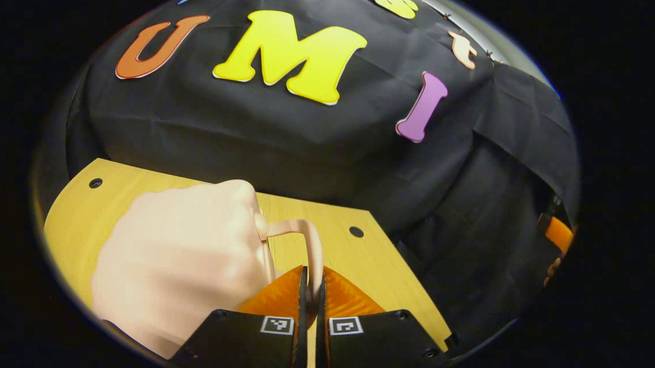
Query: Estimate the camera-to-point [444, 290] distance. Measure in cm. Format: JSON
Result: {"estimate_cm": 59.6}
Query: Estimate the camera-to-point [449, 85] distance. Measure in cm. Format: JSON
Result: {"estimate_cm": 47.1}
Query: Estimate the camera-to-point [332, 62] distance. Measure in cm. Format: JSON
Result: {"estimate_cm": 36.3}
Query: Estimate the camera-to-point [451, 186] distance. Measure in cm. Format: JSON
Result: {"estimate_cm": 69.8}
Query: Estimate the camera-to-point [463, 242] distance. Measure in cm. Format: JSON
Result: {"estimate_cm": 62.4}
